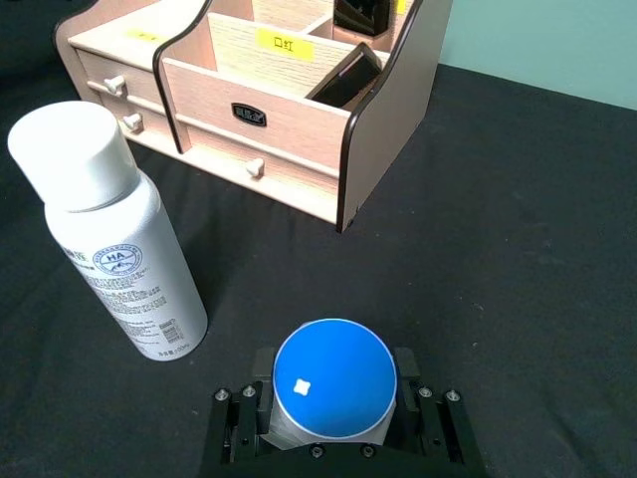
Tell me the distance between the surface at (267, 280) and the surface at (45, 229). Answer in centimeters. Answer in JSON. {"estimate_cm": 18.0}
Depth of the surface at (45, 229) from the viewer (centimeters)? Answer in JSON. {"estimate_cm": 29.8}
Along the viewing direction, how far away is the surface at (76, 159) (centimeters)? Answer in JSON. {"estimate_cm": 13.1}
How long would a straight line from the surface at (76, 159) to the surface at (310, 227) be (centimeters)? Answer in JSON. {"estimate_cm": 18.8}
